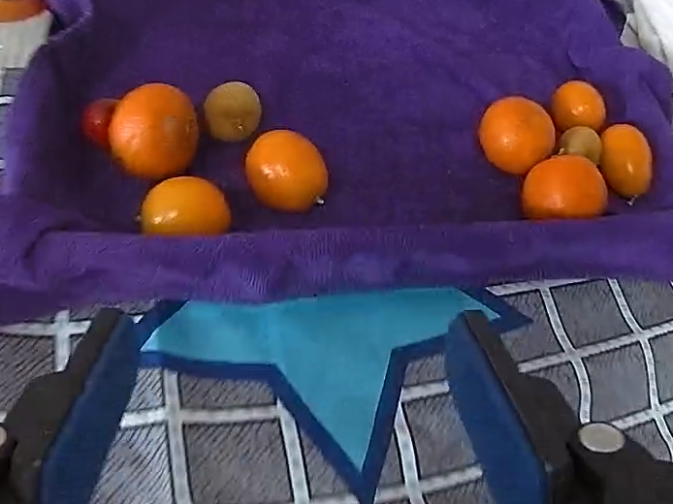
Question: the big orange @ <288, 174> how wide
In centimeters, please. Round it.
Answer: 3 cm

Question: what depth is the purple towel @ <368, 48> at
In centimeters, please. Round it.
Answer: 33 cm

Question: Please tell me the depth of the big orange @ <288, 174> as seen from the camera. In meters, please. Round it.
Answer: 0.24 m

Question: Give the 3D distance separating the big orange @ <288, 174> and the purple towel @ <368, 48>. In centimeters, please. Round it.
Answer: 12 cm

